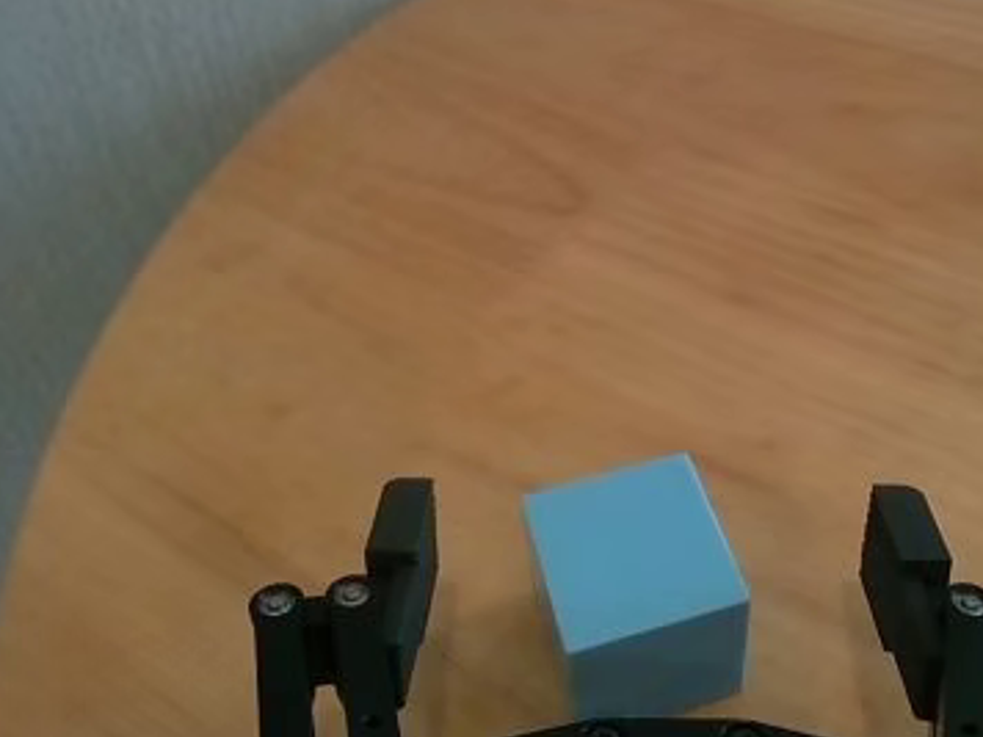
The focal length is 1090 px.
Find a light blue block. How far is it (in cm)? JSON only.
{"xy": [647, 594], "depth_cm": 16.6}
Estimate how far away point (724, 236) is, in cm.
27.3
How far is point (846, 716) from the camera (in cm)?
18.1
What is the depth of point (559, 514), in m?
0.178
